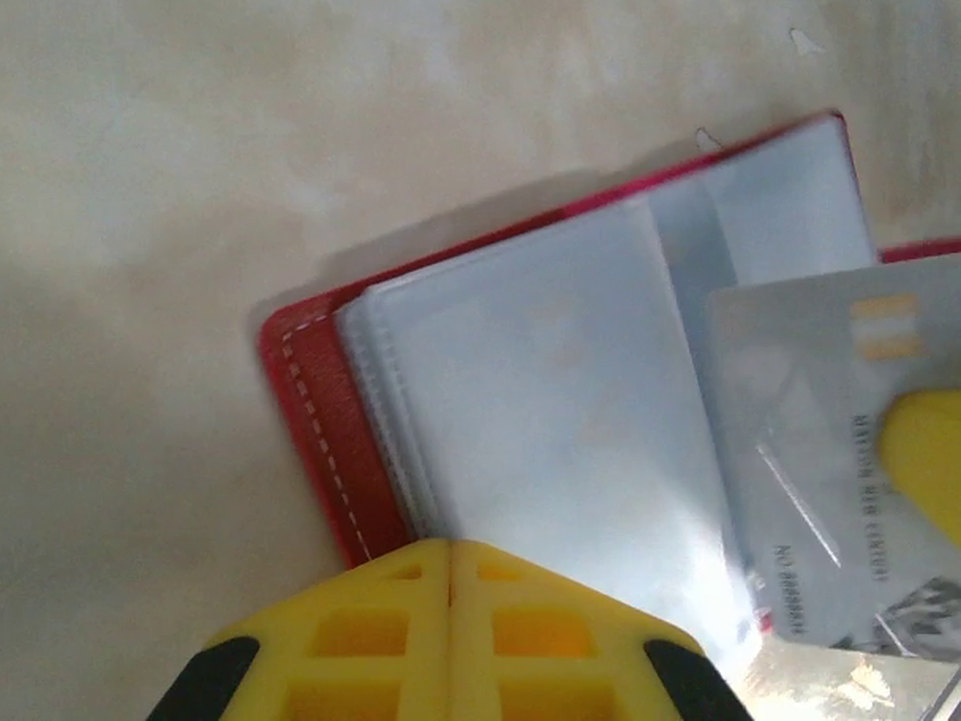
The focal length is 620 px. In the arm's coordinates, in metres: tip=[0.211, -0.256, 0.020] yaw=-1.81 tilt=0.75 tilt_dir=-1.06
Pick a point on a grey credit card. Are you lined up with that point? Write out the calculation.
Grey credit card: at (810, 437)
Spot straight below the gripper: (421, 559)
Error right in the image ≈ 0.063 m
Error up in the image ≈ 0.019 m
Image right, in the arm's axes = (cos(yaw), sin(yaw)) = (cos(-1.81), sin(-1.81)) = (-0.237, -0.972)
Image up, in the arm's axes = (-sin(yaw), cos(yaw)) = (0.972, -0.237)
Move = error right · image right + error up · image up = 0.063 · (-0.237, -0.972) + 0.019 · (0.972, -0.237) = (0.004, -0.066) m
Goal = tip + move = (0.211, -0.256) + (0.004, -0.066) = (0.215, -0.322) m
Length of the move = √(0.004² + (-0.066)²) = 0.066 m
Lined up (within 0.02 m)? 0.066 ≥ 0.02, so no
